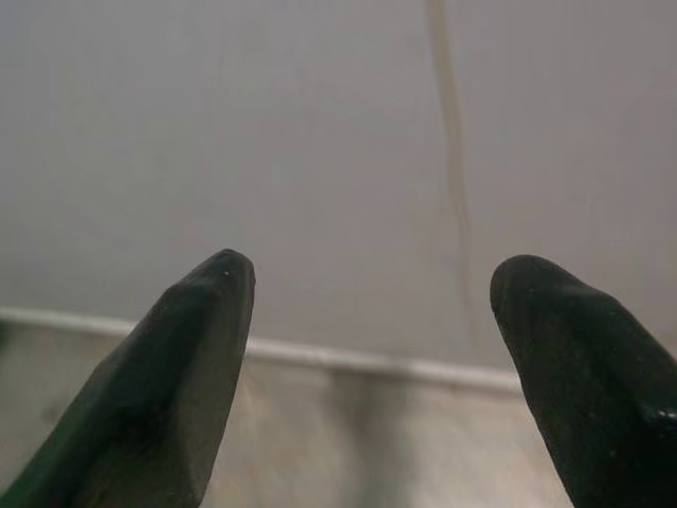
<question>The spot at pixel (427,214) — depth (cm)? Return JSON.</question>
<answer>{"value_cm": 25.0}</answer>
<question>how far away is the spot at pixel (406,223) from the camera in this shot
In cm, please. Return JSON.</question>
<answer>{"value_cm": 26.2}</answer>
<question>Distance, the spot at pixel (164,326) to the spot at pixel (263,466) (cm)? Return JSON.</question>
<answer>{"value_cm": 65.7}</answer>
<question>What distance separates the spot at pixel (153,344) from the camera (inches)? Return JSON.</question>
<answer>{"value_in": 2.5}</answer>
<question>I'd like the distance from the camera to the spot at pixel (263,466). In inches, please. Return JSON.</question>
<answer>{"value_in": 25.1}</answer>
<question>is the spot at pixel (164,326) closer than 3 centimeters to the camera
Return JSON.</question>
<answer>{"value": false}</answer>
